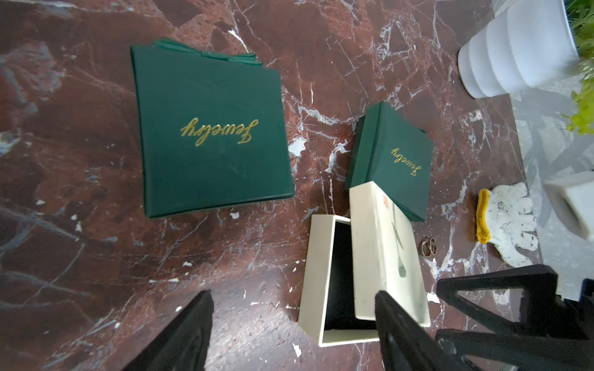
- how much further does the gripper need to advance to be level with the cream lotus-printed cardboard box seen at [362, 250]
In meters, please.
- 0.052 meters
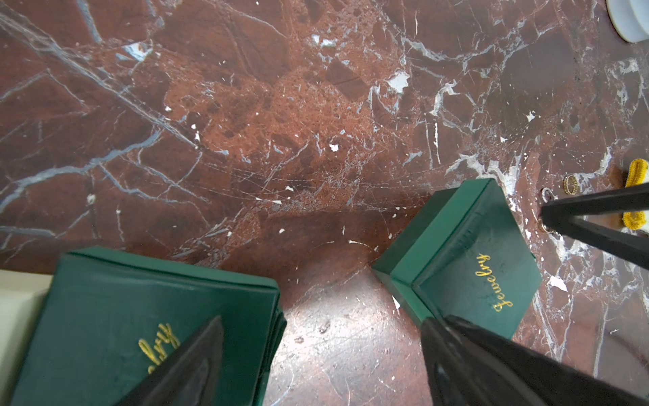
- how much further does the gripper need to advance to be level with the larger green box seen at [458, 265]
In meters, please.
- 0.034 meters
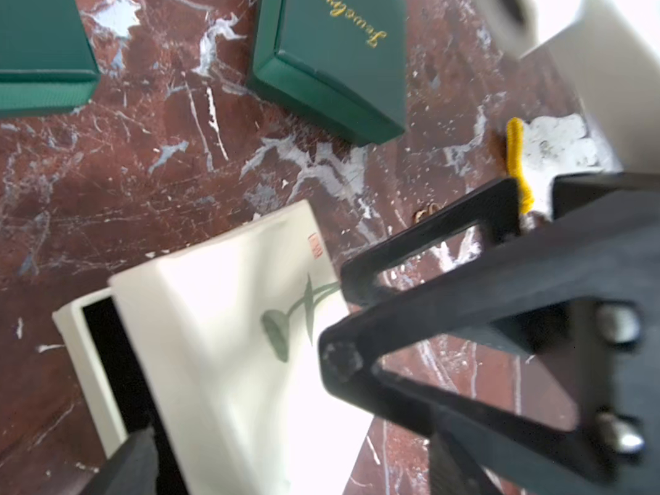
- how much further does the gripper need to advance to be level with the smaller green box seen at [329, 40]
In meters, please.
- 0.147 meters
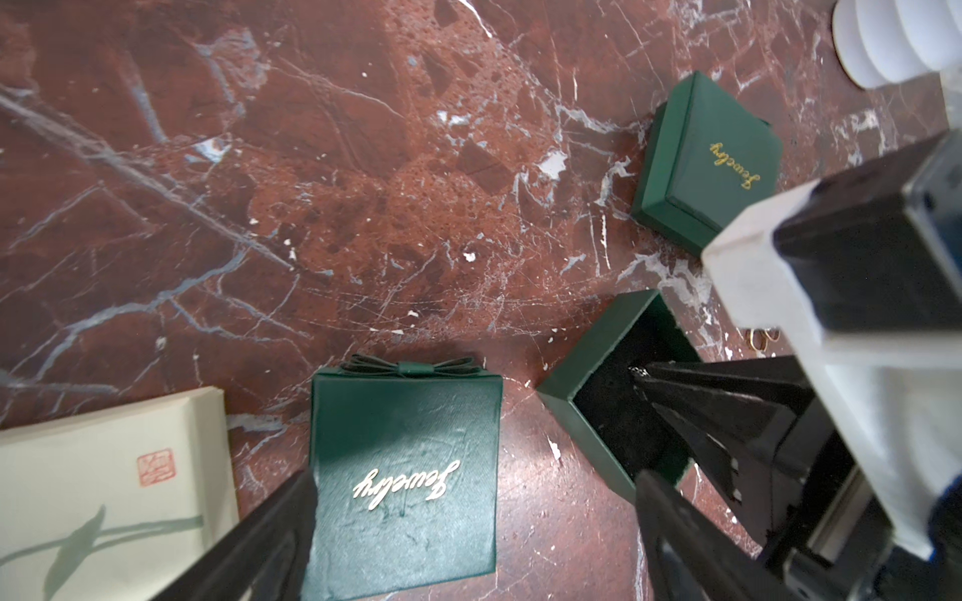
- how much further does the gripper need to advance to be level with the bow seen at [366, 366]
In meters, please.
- 0.056 meters
